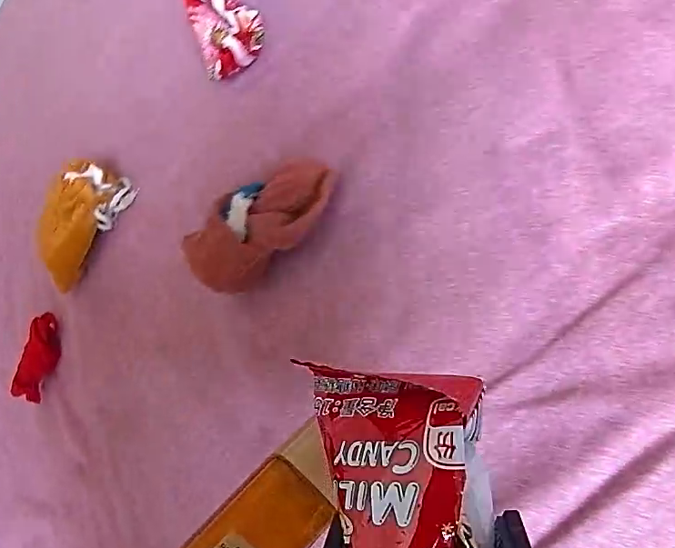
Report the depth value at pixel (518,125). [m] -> about 0.23 m
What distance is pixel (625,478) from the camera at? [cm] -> about 17 cm
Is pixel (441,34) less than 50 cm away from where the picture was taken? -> yes
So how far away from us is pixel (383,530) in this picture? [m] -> about 0.09 m
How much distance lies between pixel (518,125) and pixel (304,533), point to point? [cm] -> about 18 cm
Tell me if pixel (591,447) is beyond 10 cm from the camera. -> yes
